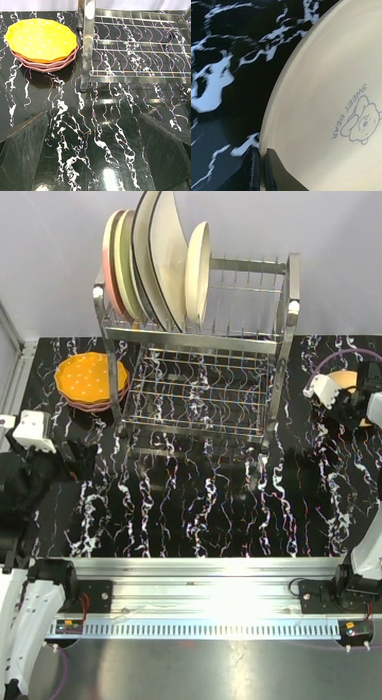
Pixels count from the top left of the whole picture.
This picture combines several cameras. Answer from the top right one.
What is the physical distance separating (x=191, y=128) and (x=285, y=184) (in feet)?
0.32

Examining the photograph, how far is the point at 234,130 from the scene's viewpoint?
17.9cm

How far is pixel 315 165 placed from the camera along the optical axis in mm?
185

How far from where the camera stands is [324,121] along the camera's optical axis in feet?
0.59

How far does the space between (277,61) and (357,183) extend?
0.12 m

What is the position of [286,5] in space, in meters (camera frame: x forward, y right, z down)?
(0.169, 0.000, -0.055)

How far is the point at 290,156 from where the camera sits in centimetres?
16.6

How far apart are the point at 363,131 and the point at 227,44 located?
11.8cm

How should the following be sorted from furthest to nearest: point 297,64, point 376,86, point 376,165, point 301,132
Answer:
point 376,165 → point 376,86 → point 301,132 → point 297,64

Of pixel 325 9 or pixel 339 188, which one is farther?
pixel 339 188

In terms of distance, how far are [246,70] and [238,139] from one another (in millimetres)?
49

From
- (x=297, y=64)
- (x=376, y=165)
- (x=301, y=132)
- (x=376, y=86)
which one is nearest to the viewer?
(x=297, y=64)

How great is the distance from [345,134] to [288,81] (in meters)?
0.08

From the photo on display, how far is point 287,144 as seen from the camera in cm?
16.1

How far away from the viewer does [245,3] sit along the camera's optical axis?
0.517 feet

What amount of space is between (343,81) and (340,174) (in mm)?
75

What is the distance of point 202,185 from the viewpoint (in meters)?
0.18

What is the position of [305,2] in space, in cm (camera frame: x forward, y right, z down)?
(17.4, 1.2, -5.8)

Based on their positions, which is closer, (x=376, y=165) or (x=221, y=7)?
(x=221, y=7)

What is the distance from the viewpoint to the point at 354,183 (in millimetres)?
211

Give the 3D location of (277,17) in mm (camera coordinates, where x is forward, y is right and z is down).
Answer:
(169, -6, -48)

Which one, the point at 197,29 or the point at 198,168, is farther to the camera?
the point at 198,168

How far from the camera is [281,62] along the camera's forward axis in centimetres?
17.9
